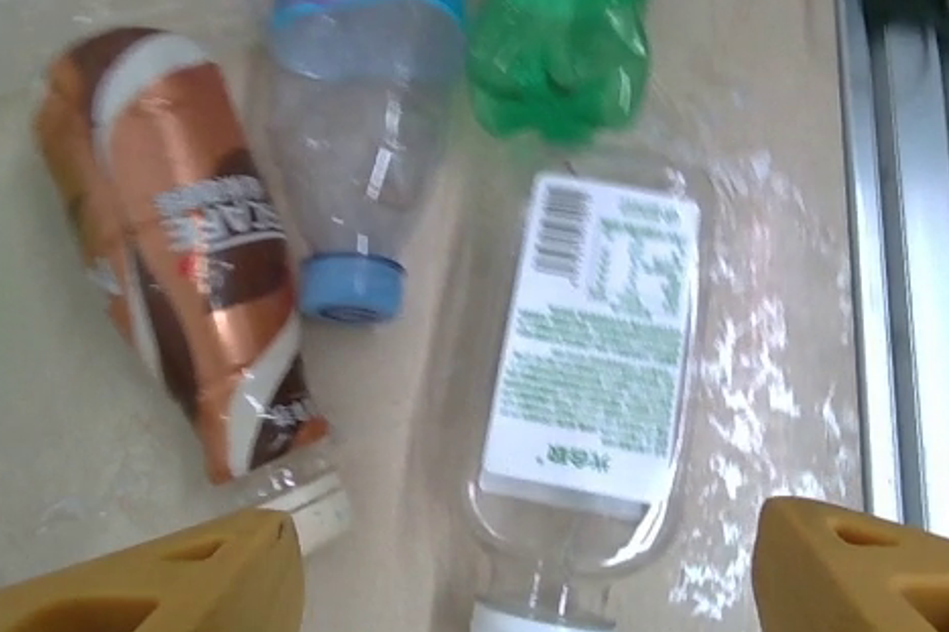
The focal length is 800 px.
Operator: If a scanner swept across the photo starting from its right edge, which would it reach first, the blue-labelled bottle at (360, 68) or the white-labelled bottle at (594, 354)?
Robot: The white-labelled bottle
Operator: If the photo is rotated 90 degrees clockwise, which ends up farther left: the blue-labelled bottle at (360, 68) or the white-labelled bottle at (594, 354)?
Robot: The white-labelled bottle
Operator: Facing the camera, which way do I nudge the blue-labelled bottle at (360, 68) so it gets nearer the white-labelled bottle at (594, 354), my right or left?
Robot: Left
